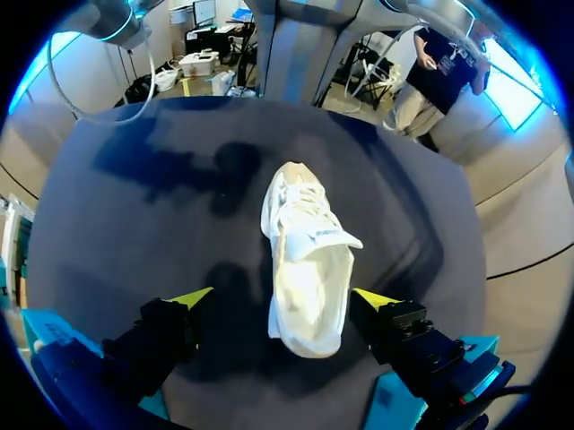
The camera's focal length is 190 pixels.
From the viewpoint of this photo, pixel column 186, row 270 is 26 cm away.
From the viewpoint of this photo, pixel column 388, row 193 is 38 cm away.
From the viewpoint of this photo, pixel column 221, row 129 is 37 cm away.
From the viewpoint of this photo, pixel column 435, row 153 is 51 cm away.
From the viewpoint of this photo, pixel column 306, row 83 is 62 cm away.
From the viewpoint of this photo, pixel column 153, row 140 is 33 cm away.
